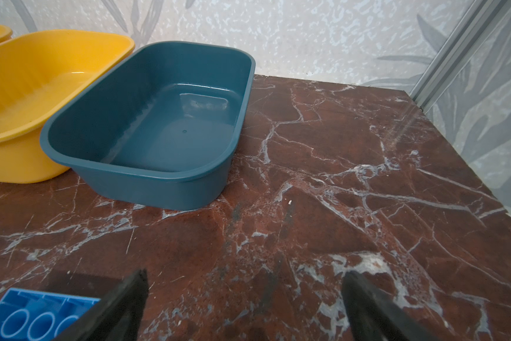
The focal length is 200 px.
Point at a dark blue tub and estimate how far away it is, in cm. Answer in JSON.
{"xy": [156, 190], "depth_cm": 15.8}
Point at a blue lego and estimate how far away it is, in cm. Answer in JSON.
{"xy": [37, 314], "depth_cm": 13.1}
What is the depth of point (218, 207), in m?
0.202
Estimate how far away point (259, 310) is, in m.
0.149
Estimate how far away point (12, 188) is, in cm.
20.2
